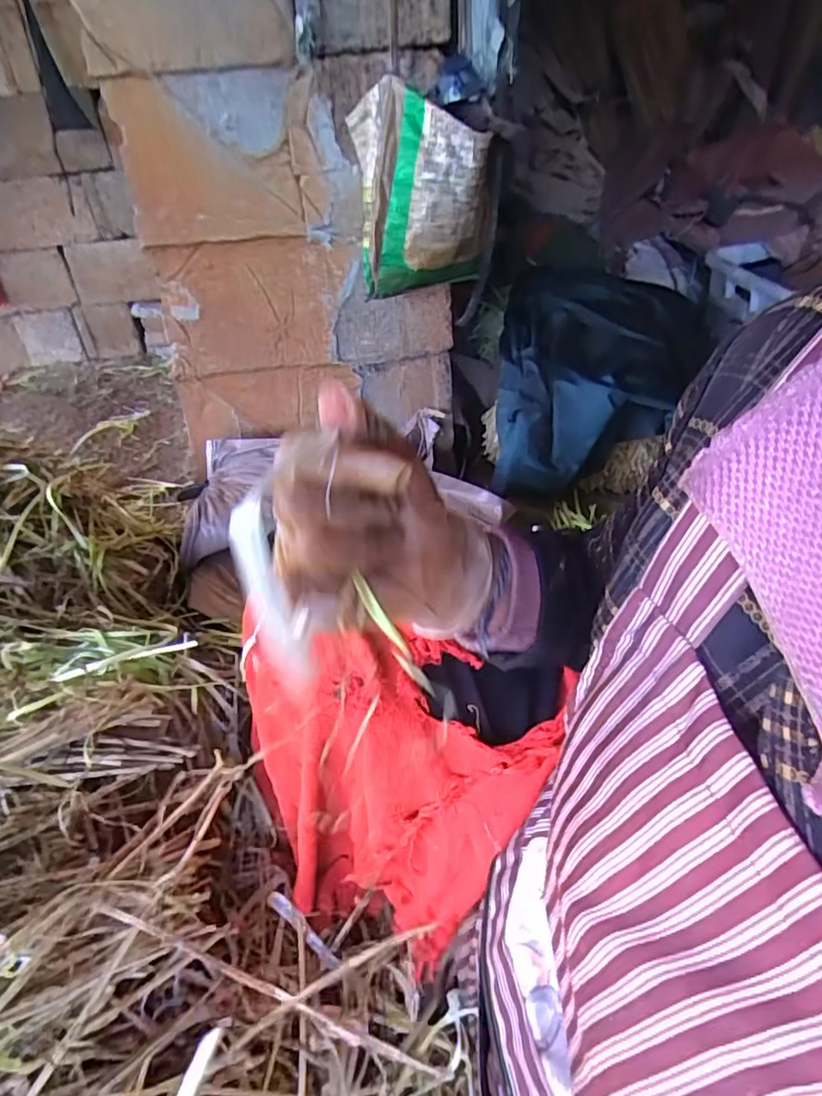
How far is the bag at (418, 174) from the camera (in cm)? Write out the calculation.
Endpoints: (392, 75), (417, 289)
Physical size ≈ 27.6 cm
Apparent size = √((417 - 392)² + (289 - 75)²) = 215 px
Focal length ≈ 580 px
Depth = focal length × physical size / apparent size = 580 × 27.6 / 215 = 74.5 cm
